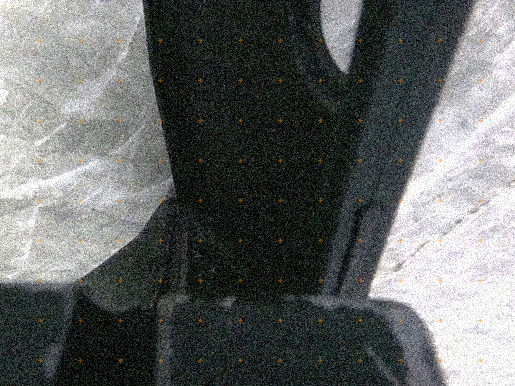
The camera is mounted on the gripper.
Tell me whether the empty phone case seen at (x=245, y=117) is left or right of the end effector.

Right, judging by the image.

